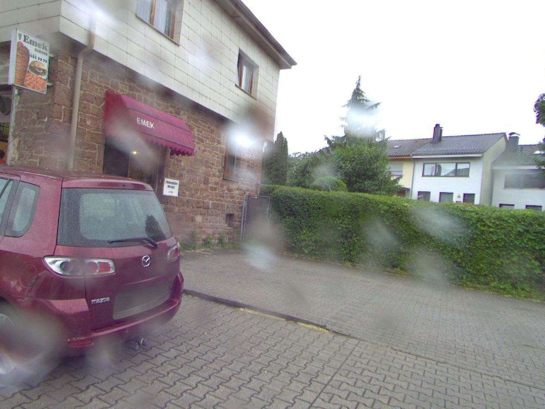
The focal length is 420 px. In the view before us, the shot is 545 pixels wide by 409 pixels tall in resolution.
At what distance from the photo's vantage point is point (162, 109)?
9921mm

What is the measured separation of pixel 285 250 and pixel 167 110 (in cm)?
569

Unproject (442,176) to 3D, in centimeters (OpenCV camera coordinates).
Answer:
(1561, -244, 4100)

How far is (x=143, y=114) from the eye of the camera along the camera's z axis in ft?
27.0

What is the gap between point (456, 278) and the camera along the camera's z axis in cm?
1156

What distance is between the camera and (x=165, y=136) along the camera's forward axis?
348 inches

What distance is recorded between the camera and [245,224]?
556 inches

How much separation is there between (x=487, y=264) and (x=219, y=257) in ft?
22.5

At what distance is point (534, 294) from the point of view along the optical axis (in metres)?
10.9

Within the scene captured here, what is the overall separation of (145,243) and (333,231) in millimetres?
9950

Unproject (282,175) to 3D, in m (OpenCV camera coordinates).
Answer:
(0.81, -2.68, 39.96)

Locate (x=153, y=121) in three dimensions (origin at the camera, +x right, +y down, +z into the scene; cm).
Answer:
(-251, -168, 855)

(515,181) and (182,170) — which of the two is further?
(515,181)

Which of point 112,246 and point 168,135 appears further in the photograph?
point 168,135

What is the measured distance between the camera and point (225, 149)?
42.8 ft

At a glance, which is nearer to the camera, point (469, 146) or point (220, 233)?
point (220, 233)

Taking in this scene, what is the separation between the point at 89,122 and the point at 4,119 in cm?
185

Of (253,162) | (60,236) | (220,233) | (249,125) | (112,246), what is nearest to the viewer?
(60,236)

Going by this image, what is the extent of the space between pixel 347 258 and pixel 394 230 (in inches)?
60.5

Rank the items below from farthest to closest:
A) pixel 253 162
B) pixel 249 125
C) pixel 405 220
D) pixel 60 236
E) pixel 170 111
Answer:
1. pixel 253 162
2. pixel 249 125
3. pixel 405 220
4. pixel 170 111
5. pixel 60 236

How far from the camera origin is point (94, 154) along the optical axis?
8004mm

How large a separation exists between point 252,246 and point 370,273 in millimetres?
3884

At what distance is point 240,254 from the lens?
1190cm
